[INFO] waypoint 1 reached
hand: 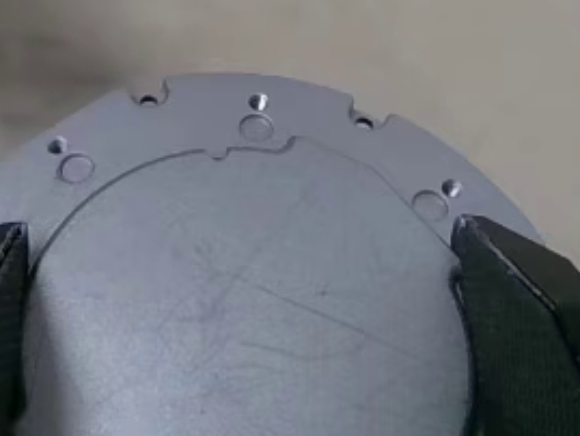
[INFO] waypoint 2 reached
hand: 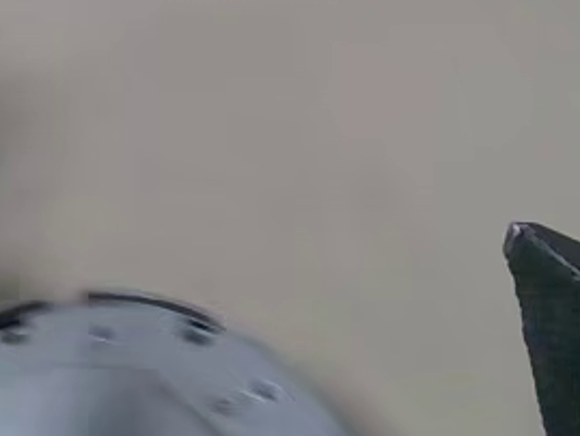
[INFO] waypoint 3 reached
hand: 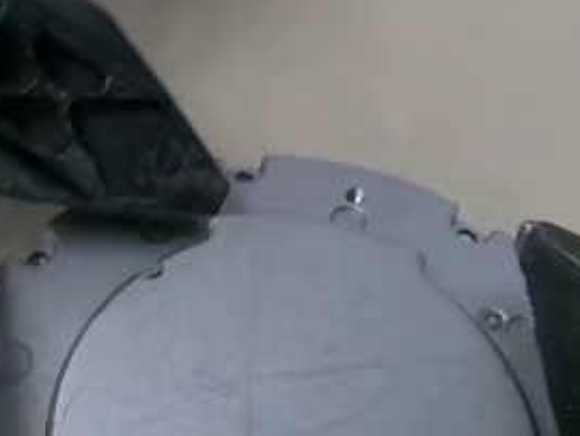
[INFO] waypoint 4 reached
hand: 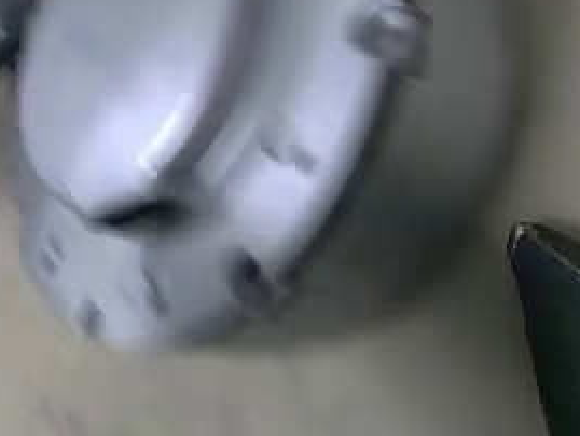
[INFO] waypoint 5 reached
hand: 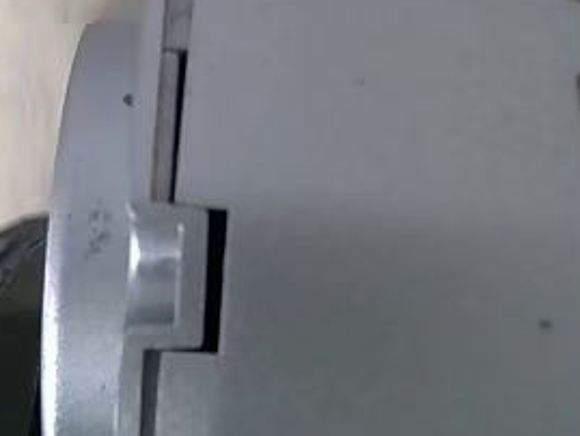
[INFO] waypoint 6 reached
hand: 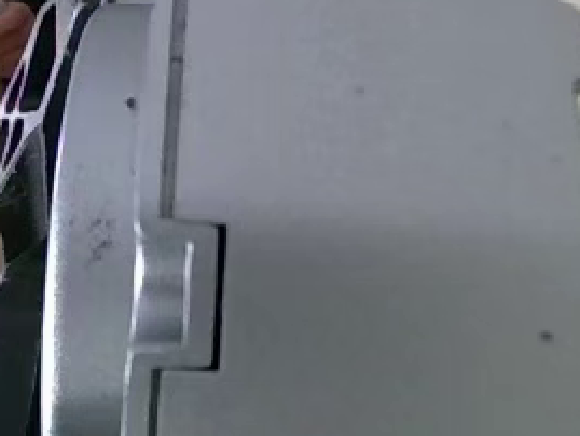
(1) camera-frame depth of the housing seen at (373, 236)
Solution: 2.4 in.
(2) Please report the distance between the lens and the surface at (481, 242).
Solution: 2.4 in.
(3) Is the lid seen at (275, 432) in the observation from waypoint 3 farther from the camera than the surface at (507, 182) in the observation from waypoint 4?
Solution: Nope.
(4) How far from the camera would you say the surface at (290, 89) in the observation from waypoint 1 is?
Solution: 4.6 in.
